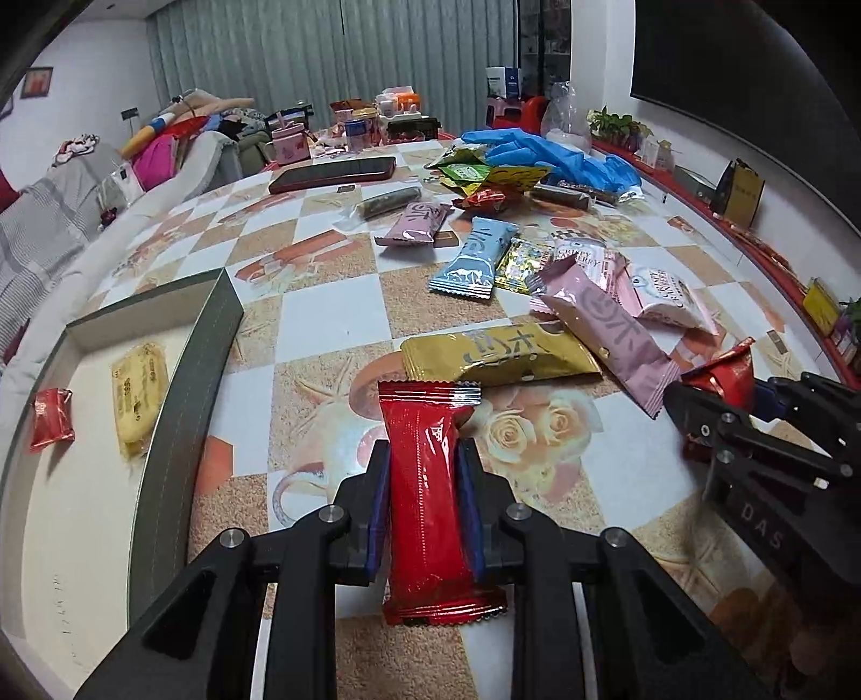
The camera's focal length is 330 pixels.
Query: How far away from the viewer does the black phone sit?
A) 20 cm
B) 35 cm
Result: B)
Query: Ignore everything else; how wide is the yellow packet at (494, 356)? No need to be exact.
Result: 3 cm
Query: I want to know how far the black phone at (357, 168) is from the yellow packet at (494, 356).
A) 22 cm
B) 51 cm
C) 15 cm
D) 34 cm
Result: D)
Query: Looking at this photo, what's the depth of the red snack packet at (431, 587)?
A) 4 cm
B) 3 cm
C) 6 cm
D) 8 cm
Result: D)
